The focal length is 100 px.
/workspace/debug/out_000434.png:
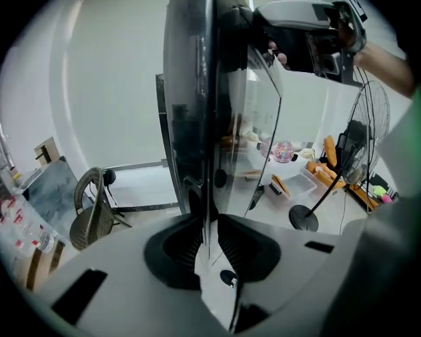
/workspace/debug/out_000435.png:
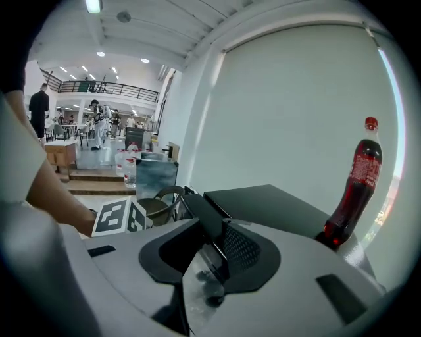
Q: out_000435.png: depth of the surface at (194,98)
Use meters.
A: 1.070 m
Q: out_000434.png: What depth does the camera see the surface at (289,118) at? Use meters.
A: 0.967 m
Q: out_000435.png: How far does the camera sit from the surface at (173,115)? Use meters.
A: 1.733 m
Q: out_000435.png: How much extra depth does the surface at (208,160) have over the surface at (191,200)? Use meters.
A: 0.987 m
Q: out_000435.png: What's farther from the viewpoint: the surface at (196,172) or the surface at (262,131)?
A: The surface at (196,172)
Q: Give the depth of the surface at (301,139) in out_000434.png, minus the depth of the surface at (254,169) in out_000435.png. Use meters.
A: 0.528 m
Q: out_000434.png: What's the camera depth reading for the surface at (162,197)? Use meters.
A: 0.896 m
